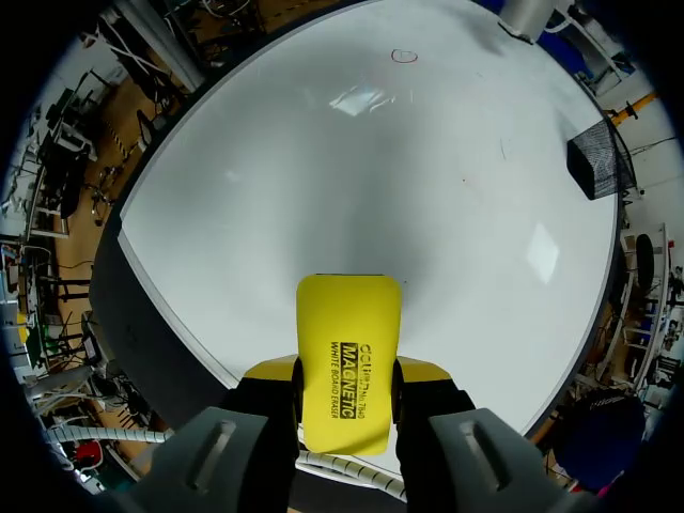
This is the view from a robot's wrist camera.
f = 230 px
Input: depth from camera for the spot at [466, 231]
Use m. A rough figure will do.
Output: 0.17 m.
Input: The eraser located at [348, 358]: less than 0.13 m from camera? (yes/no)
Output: Yes.
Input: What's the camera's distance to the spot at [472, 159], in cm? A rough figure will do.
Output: 17 cm.
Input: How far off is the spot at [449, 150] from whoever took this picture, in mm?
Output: 171 mm.
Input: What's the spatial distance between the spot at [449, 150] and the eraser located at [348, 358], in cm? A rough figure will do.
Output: 19 cm.
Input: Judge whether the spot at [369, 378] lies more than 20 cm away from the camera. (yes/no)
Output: No.
